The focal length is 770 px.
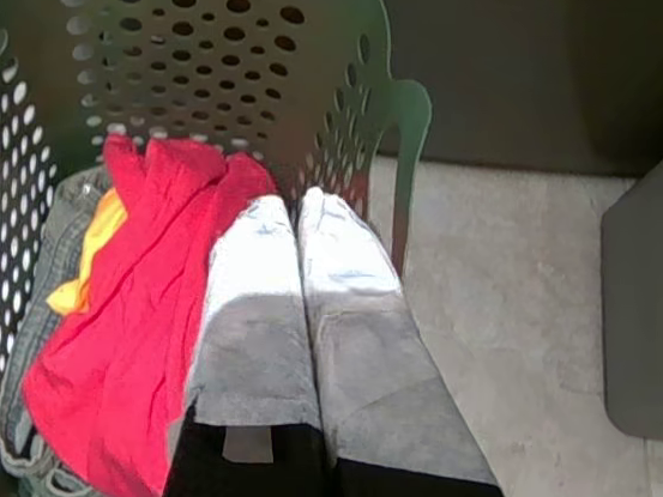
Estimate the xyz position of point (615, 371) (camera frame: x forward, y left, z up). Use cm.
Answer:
(76.5, -26.4, -11.7)

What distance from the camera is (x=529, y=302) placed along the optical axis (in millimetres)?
808

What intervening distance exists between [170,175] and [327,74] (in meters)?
0.143

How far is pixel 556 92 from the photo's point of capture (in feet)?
2.285

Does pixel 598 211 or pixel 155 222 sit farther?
pixel 598 211

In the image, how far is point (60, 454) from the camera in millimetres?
565

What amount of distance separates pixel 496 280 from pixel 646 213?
0.495ft

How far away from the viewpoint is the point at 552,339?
0.798 meters

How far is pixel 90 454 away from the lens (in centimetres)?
55.4

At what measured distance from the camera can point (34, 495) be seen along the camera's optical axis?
58.5cm

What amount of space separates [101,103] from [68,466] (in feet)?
1.005

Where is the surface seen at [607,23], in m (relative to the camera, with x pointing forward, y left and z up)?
(0.607, -0.203, 0.169)

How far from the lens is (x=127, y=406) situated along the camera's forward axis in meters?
0.526

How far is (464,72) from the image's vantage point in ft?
2.190

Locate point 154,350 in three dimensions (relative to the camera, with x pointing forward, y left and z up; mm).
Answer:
(535, 127, -73)

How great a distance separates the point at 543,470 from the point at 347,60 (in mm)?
436

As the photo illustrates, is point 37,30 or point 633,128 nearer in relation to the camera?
point 37,30

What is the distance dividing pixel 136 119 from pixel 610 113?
42.8 cm

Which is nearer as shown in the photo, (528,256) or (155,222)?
(155,222)

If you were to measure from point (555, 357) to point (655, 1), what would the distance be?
35.3 cm

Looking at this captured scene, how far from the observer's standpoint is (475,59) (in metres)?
0.649
